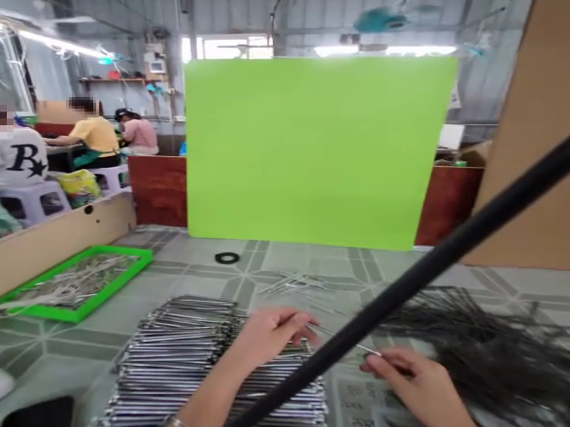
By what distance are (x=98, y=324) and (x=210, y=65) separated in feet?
2.47

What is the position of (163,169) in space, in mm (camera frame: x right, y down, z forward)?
(-336, -160, 801)

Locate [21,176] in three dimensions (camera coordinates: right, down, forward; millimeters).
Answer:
(-1994, -367, 2103)

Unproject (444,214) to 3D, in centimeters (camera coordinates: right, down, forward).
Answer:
(41.7, -0.1, 84.8)

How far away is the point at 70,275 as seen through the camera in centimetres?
60.2

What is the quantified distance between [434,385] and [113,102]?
175.08 inches

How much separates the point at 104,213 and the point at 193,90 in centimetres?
46.9

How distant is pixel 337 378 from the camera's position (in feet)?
1.43

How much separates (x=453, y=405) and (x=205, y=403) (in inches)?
10.25

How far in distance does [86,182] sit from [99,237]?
2.32 meters

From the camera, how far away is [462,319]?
56.0cm

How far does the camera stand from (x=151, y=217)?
898mm

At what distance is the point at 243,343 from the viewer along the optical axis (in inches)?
14.11

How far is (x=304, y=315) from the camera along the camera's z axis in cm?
39.2

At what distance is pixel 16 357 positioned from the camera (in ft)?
1.39

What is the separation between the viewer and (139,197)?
2.811ft

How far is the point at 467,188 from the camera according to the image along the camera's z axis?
0.79 metres

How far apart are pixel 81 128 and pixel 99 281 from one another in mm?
2798
